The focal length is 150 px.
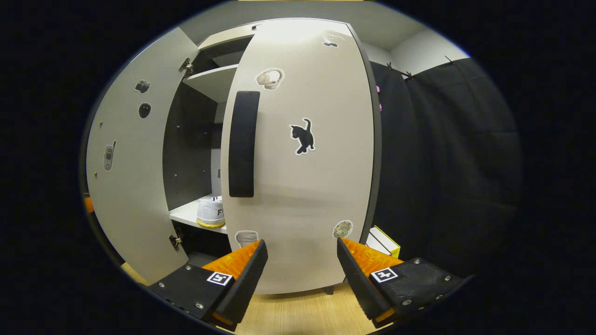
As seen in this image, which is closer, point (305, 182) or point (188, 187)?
point (305, 182)

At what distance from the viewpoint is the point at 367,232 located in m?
0.26

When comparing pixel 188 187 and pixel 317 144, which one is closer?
pixel 317 144

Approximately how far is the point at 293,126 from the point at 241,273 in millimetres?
204

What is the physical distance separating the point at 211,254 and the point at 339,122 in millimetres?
587

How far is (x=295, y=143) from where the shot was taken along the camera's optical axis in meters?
0.21

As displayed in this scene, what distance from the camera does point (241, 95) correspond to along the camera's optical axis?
0.482 feet

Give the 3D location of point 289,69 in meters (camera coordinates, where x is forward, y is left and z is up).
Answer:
(0.189, 0.015, 0.191)

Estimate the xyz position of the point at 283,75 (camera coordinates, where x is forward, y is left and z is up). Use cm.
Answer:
(18.8, 2.5, 17.3)

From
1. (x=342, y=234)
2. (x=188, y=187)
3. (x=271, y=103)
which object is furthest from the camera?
(x=188, y=187)

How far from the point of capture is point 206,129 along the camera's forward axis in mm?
508

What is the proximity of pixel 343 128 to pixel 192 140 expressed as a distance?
0.51m

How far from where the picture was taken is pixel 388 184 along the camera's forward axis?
0.67 metres

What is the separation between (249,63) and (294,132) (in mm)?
166

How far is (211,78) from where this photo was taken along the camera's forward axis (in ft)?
1.05

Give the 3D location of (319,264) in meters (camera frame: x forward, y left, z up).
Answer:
(0.251, -0.044, -0.223)

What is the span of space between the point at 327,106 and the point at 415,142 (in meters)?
0.82

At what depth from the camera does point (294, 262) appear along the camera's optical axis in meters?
0.24

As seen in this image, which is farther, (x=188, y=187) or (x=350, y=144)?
(x=188, y=187)

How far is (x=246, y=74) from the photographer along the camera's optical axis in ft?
0.58

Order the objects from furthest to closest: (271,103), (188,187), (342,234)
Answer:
1. (188,187)
2. (342,234)
3. (271,103)

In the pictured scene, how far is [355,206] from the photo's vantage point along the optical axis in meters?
0.24

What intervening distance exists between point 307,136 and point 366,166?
0.392 ft
